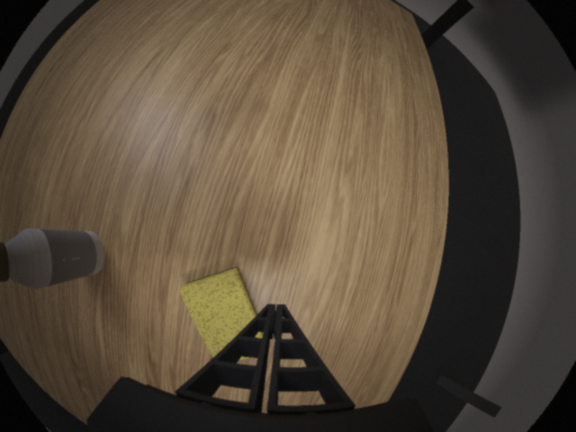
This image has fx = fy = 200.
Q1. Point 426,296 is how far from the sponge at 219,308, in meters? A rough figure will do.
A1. About 0.30m

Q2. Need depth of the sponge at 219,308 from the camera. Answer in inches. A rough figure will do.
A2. About 7in

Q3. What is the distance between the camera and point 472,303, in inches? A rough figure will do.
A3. About 50in

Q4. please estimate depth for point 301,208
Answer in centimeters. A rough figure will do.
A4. About 21cm

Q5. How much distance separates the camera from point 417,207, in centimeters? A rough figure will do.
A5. About 25cm

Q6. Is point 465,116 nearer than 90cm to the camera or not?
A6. No

